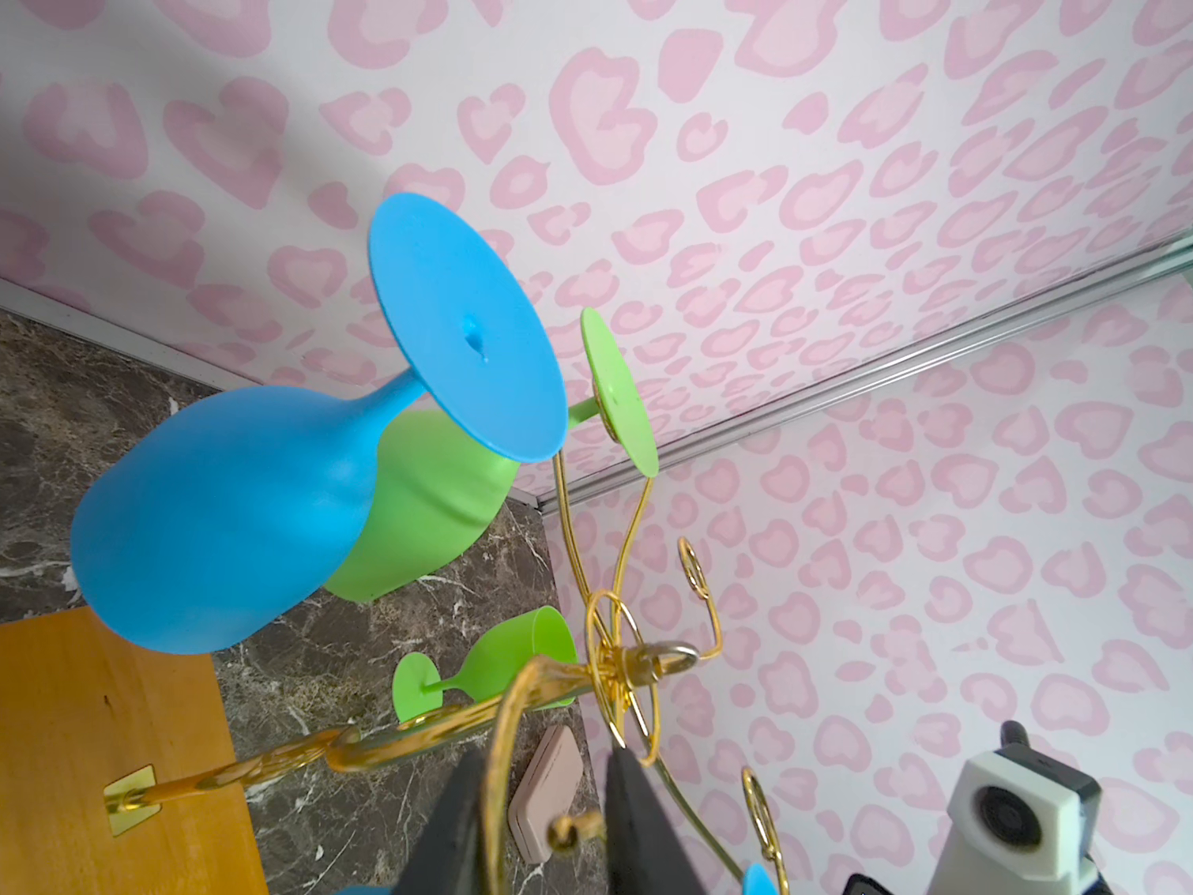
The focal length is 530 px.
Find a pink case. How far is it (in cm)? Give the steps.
Location: (551, 778)
Opposite edges: (521, 851), (571, 732)
Apparent size = sqrt((571 - 521)^2 + (851 - 732)^2) = 129 px
Physical size: about 15.0 cm
Distance = focal length * physical size / apparent size = 530 * 15.0 / 129 = 61.6 cm
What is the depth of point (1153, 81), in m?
0.454
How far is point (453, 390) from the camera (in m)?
0.124
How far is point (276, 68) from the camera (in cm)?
29.0
